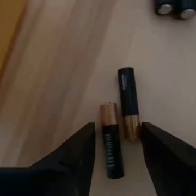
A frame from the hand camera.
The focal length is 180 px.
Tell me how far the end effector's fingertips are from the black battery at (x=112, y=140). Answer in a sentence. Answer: Distance from the claw tips to the black battery at (x=112, y=140) is estimated at 1 cm.
